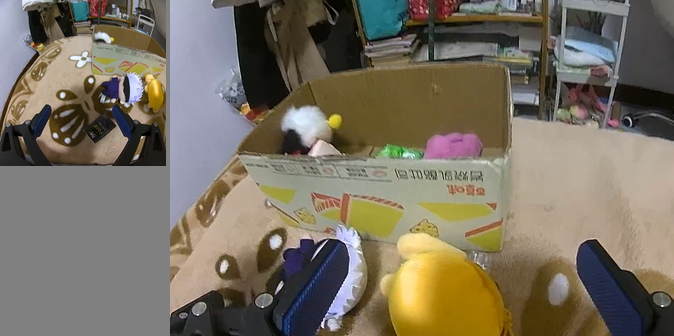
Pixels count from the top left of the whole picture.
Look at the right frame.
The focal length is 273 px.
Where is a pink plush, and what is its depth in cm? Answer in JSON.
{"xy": [453, 145], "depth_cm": 27.2}
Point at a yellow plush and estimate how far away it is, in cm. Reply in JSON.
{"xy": [444, 314], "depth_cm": 15.4}
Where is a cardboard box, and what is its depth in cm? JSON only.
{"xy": [393, 197], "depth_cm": 19.0}
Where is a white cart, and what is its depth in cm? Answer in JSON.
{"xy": [590, 39], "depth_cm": 75.4}
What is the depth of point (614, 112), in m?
1.03
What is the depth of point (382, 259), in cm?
23.0
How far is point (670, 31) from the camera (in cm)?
59.5
